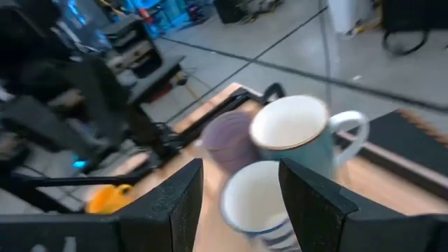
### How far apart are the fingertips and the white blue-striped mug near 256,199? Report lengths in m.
0.14m

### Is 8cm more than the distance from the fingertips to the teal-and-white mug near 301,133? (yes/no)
no

